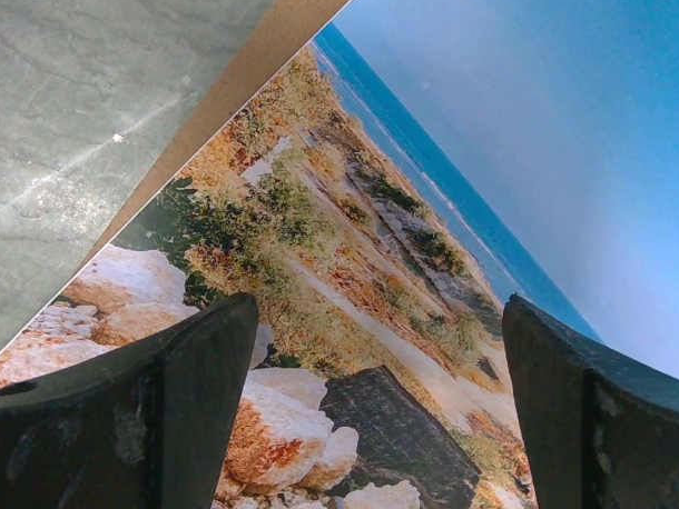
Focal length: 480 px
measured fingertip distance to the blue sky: 11 cm.
